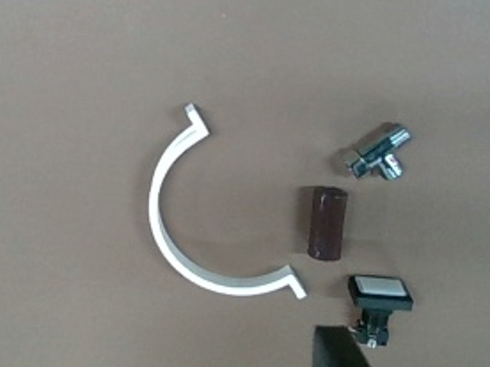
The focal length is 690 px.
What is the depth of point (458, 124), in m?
0.60
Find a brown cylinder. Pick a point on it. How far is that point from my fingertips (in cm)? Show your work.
Where the fingertips would meet: at (109, 364), depth ≈ 16.4 cm
Brown cylinder: at (327, 213), depth ≈ 59.8 cm
Ahead = object depth - fingertip depth = 59.8 - 16.4 = 43.4 cm
Right of the fingertips ≈ 16.2 cm
Down from the fingertips ≈ 3.2 cm
Distance = sqrt(ahead^2 + right^2 + down^2) = sqrt(43.4^2 + 16.2^2 + 3.2^2) = 46.4 cm
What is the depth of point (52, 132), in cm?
62.1
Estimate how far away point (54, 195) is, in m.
0.63
